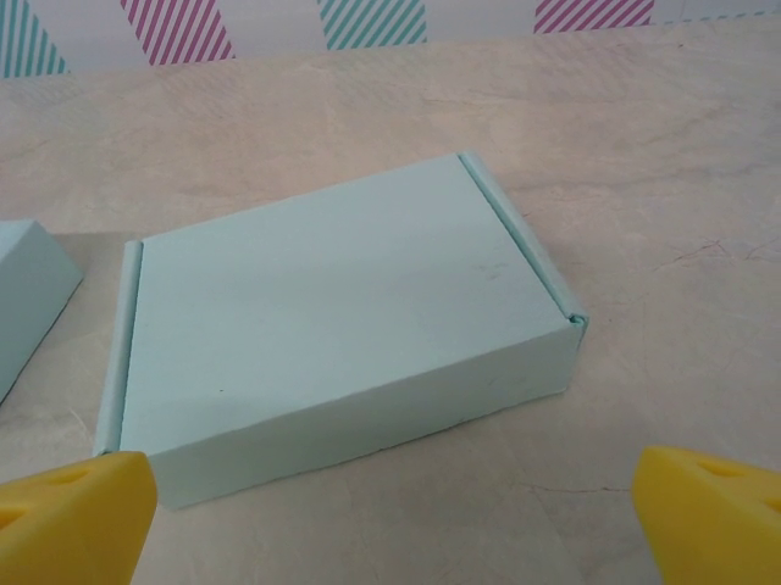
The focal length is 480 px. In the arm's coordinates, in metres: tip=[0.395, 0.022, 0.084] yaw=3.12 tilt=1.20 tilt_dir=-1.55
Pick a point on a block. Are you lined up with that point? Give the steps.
Block: at (337, 323)
Spot straight below the gripper: (418, 565)
Gap right in the image ≈ -0.021 m
Gap up in the image ≈ 0.062 m
Image right, in the arm's axes = (cos(yaw), sin(yaw)) = (cos(3.12), sin(3.12)) = (-1.000, 0.022)
Image up, in the arm's axes = (-sin(yaw), cos(yaw)) = (-0.022, -1.000)
Move = gap right × image right + gap up × image up = -0.021 × (-1.000, 0.022) + 0.062 × (-0.022, -1.000) = (0.020, -0.062) m
Goal = tip + move = (0.395, 0.022) + (0.020, -0.062) = (0.415, -0.040) m
Distance to move = √(0.020² + (-0.062)²) = 0.065 m
Lined up (within 0.02 m)? 0.065 ≥ 0.02, so no
